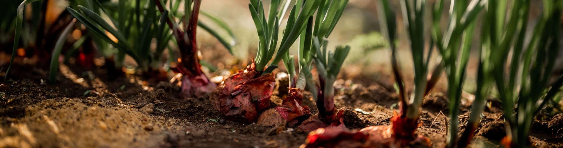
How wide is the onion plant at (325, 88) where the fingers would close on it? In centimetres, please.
approximately 2.7 centimetres
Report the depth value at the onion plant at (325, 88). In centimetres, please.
approximately 38.6 centimetres
